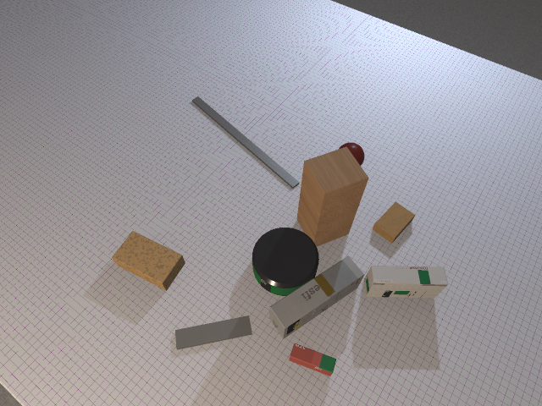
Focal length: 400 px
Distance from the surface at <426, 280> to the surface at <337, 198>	14.6 cm
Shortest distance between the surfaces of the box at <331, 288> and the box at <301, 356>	1.4 cm
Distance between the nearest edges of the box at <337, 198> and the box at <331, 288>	4.4 cm
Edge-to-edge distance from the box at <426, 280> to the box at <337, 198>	6.8 cm
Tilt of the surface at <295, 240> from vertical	90 degrees
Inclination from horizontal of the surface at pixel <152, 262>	0 degrees
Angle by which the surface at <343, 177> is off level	0 degrees
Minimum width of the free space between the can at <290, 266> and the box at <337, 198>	0.5 cm
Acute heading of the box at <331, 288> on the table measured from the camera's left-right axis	34 degrees
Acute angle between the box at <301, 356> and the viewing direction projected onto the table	71 degrees
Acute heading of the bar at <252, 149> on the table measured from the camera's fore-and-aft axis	43 degrees
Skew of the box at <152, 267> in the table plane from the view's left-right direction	27 degrees
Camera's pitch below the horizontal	57 degrees
